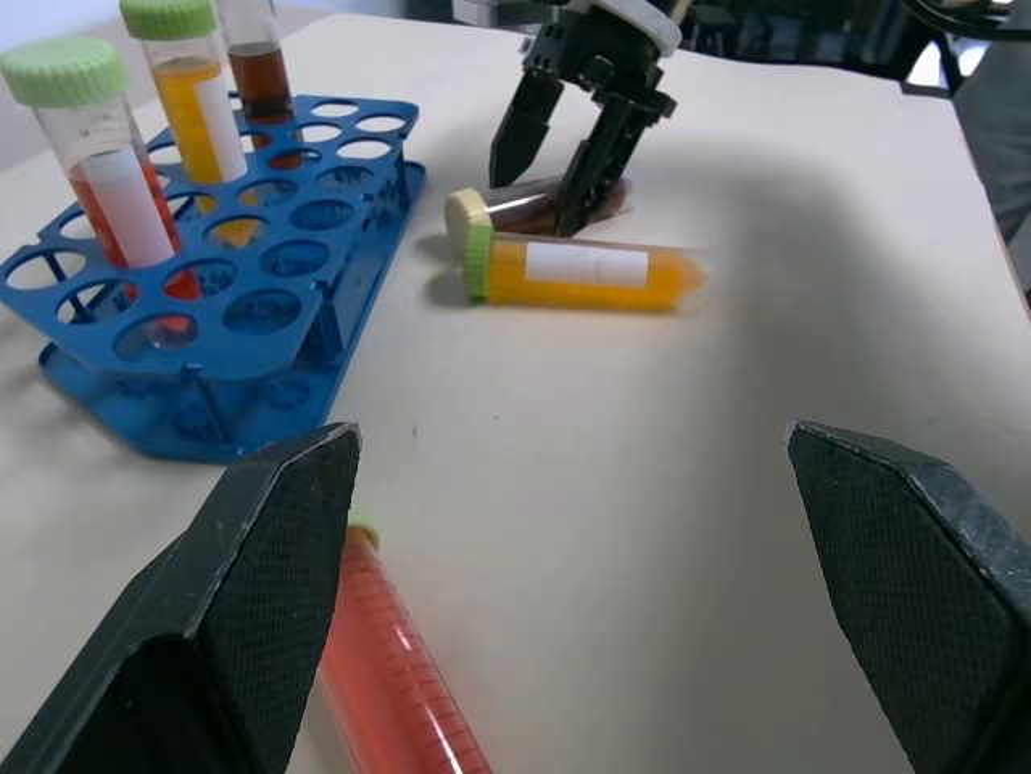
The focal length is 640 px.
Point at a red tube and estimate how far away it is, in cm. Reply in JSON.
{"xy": [403, 724], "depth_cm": 15.2}
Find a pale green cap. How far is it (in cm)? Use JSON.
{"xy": [62, 71], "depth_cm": 19.8}
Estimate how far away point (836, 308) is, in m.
0.31
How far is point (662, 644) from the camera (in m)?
0.19
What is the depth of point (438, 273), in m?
0.33
